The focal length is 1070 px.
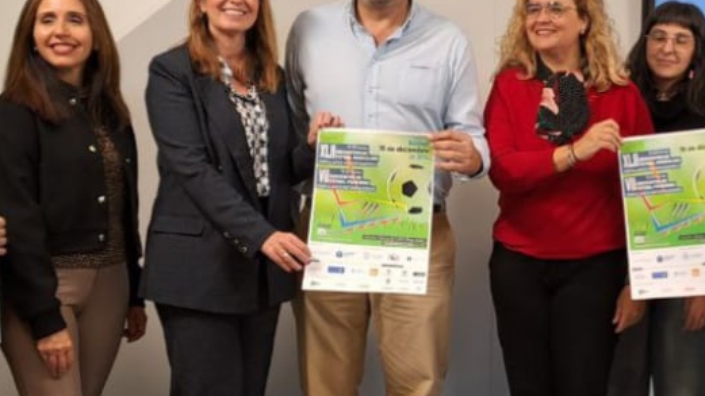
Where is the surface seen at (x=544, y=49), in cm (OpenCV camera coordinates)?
(52, -40, 286)

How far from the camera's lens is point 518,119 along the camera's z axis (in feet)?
9.50

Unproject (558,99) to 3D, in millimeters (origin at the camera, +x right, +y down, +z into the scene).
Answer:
(552, -266, 2838)

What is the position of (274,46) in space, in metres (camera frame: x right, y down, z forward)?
(-0.20, -0.41, 2.91)

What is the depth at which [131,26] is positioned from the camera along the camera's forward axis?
3808 mm

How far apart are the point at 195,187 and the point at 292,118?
1.12 ft

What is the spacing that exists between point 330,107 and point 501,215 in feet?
1.87

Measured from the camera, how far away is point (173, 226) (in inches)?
110

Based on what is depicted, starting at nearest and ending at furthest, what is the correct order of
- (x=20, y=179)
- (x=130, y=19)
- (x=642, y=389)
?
(x=20, y=179)
(x=642, y=389)
(x=130, y=19)

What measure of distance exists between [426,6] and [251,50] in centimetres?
102

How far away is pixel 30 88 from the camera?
8.81ft

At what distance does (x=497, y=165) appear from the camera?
289 cm

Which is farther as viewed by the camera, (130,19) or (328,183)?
(130,19)

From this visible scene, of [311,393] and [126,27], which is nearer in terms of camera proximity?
[311,393]

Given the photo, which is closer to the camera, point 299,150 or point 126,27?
point 299,150

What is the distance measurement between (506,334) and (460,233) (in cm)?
86

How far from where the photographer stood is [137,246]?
9.77 ft

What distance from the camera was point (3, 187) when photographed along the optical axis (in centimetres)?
265

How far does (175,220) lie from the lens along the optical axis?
280 cm

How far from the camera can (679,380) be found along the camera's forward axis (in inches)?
120

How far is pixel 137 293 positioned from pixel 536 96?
1.19 meters

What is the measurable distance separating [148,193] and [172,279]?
1146mm

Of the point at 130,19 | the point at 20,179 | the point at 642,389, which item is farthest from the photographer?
the point at 130,19
